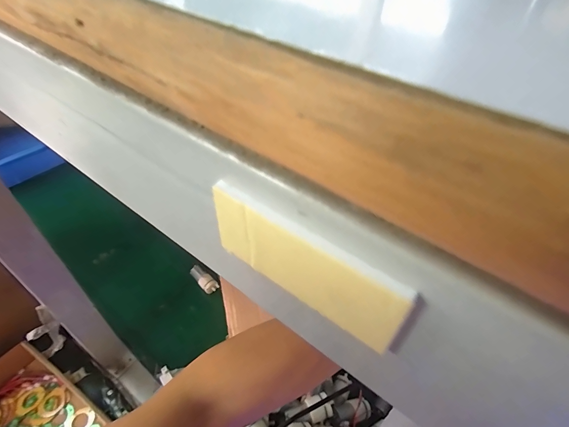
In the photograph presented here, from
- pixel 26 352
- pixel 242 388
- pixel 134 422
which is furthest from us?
pixel 26 352

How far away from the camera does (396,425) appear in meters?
0.353

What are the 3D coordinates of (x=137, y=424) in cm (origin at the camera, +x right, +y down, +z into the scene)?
(-10.3, 14.8, 22.7)

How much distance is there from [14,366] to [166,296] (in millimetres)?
237

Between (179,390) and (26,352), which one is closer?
(179,390)

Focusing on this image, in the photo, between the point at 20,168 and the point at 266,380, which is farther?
the point at 20,168

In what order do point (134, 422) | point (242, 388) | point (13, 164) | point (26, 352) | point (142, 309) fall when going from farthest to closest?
1. point (13, 164)
2. point (142, 309)
3. point (26, 352)
4. point (242, 388)
5. point (134, 422)

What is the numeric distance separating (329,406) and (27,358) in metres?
0.467

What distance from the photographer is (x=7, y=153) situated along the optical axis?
0.763 meters

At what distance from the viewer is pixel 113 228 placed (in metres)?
0.685

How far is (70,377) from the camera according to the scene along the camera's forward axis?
1.645 feet

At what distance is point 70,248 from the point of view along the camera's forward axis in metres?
0.676

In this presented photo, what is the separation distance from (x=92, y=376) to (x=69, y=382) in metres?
0.032

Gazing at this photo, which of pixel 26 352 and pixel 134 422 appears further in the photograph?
pixel 26 352

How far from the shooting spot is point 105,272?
2.207ft

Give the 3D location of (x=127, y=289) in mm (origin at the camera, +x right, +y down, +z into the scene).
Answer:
(-317, 153, 651)

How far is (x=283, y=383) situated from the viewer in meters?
0.274

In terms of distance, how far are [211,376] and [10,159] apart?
2.702ft

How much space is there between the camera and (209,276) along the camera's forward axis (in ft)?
2.035

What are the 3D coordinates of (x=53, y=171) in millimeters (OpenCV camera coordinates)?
(-598, -109, 835)

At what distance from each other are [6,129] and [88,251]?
515mm

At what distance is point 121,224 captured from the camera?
0.687 meters

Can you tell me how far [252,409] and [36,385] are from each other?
0.421 meters
